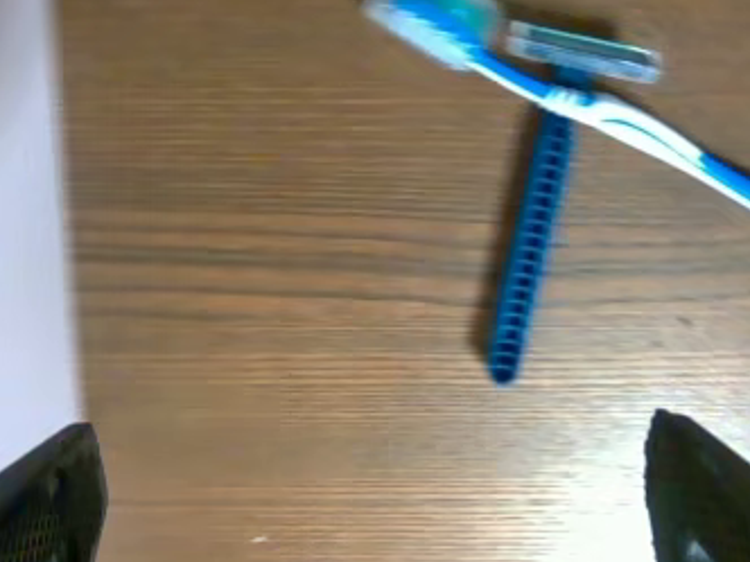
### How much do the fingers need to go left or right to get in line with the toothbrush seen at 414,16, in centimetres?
right by 2.0

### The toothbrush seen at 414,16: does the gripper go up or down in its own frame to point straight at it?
up

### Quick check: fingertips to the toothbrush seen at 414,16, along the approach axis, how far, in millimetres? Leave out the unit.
155

